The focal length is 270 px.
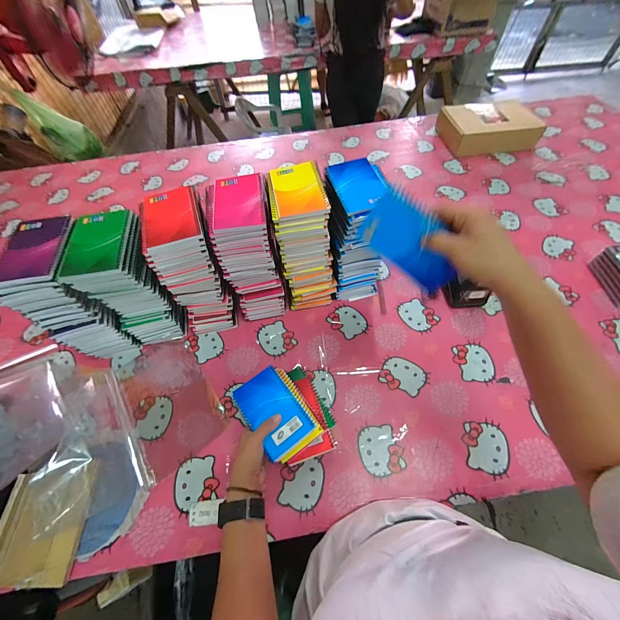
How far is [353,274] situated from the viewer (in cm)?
58.4

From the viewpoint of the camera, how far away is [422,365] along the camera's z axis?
0.543 meters

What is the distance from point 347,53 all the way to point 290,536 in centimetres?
197.1

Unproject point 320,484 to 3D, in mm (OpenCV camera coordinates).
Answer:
(17, 291, 450)

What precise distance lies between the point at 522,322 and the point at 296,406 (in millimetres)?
329

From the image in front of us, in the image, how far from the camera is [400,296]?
630mm

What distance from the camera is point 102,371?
1.835ft

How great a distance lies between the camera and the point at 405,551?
25.1cm

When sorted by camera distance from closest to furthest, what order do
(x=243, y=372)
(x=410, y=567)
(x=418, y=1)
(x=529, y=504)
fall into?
(x=410, y=567) < (x=243, y=372) < (x=529, y=504) < (x=418, y=1)

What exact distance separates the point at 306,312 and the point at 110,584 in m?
0.860

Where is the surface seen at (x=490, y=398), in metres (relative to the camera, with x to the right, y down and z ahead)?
(0.339, 0.165, 0.505)

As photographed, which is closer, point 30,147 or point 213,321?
point 213,321

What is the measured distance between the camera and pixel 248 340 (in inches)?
23.40

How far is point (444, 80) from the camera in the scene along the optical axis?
1793 millimetres

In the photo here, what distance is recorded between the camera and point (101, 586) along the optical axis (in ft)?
2.174

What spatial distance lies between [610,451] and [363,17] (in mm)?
1852

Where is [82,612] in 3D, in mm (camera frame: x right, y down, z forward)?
(-866, 1149, 1025)

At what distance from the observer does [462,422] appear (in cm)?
48.4

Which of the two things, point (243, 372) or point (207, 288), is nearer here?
point (207, 288)

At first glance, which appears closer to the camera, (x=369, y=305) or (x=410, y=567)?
(x=410, y=567)

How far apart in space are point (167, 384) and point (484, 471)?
59.8 cm

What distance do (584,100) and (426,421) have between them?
148.1 centimetres

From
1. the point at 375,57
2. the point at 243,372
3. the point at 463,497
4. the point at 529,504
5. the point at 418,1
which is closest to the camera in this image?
the point at 463,497
